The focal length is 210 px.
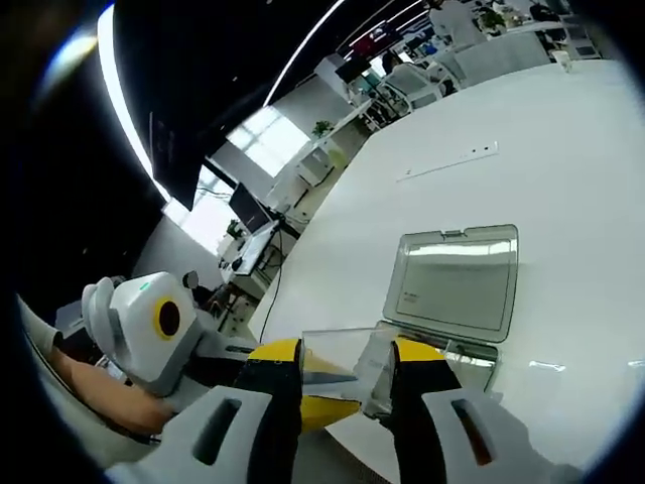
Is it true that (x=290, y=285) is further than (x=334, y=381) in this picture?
Yes

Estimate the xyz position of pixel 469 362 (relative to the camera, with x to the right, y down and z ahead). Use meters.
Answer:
(0.145, 0.130, 0.178)

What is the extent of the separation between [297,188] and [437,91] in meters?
3.836

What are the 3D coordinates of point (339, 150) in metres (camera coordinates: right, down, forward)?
(0.005, -1.732, 3.609)

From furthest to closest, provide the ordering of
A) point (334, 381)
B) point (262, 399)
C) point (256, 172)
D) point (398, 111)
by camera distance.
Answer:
point (256, 172) → point (398, 111) → point (334, 381) → point (262, 399)

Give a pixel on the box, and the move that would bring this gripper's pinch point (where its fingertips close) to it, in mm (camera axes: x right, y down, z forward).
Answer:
(456,355), offset (125, 72, 69)

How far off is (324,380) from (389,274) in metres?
0.292

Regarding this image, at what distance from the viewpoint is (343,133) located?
3.560m

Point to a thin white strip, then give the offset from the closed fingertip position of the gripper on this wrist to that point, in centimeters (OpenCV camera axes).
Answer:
(447, 162), offset (25.0, -25.4, 30.7)

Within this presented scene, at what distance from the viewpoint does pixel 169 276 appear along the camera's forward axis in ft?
0.350

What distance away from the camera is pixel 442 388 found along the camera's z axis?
0.058 meters

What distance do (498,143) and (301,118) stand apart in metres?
5.168

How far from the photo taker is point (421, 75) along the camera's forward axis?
1.329 m

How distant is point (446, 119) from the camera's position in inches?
22.83

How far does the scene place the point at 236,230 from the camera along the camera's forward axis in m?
2.631

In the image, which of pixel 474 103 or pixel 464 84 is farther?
pixel 464 84

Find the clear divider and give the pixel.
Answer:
(345, 351)

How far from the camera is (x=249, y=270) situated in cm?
79.8

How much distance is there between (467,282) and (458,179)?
0.896ft

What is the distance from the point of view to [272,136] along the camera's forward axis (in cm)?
420.4
